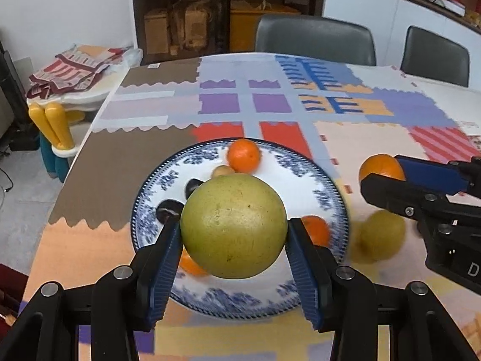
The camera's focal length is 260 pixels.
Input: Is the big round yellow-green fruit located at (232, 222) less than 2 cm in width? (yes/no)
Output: no
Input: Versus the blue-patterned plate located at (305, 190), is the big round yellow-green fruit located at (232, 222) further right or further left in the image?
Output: left
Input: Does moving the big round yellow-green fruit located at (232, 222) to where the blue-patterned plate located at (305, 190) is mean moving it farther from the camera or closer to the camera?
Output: farther
